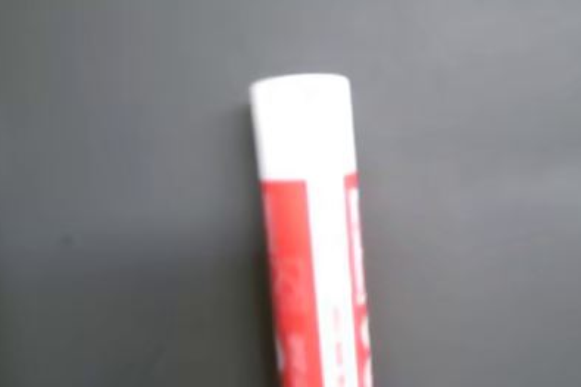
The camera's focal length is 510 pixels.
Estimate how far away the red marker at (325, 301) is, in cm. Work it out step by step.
True span ≈ 1.6 cm
Opposite edges: (273, 307), (365, 298)
Apparent span = √((365 − 273)² + (307 − 298)²) = 92 px
Depth = focal length × true span ÷ apparent span = 510 × 1.6 ÷ 92 = 8.9 cm
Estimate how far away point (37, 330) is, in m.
0.108
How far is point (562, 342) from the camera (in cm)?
10.3
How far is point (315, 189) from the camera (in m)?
0.085
